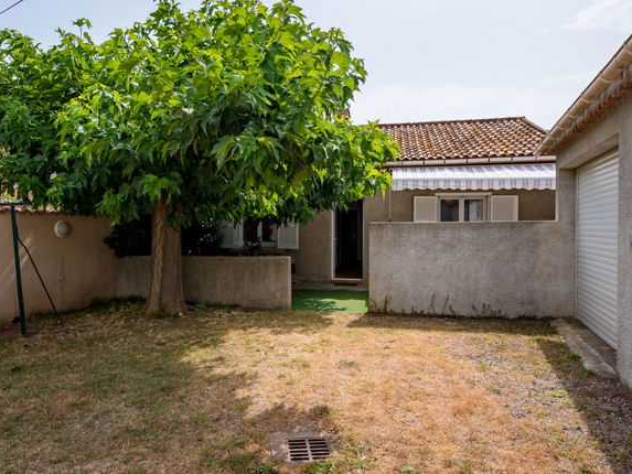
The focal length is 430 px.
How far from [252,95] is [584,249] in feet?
36.5

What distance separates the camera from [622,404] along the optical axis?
7.31m

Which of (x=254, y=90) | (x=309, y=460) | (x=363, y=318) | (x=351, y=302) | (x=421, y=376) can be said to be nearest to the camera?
(x=309, y=460)

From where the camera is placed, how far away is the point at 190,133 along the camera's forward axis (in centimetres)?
746

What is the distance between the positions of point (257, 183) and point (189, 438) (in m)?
4.48

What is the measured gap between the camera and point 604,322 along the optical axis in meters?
11.0

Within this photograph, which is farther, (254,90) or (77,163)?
(77,163)

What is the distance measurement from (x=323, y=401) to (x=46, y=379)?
562cm

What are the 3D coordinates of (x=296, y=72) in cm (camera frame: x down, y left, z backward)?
(-273, 34, -709)

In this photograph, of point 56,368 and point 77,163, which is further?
point 77,163

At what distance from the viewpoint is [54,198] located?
11364 mm

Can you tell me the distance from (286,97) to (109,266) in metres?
12.7

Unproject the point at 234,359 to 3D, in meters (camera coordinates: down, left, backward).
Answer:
(2.84, 1.89, -9.82)

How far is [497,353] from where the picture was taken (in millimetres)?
10357

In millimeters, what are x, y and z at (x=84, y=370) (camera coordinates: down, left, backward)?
(2874, 4973, -8984)

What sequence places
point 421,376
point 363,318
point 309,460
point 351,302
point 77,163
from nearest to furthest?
point 309,460
point 421,376
point 77,163
point 363,318
point 351,302

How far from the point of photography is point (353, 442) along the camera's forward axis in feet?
19.7

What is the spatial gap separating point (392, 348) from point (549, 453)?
5005mm

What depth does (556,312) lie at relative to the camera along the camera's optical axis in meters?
13.9

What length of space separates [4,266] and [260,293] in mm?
8275

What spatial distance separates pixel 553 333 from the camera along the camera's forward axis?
12181 mm

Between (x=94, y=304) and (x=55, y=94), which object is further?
(x=94, y=304)

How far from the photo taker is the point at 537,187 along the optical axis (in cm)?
1709
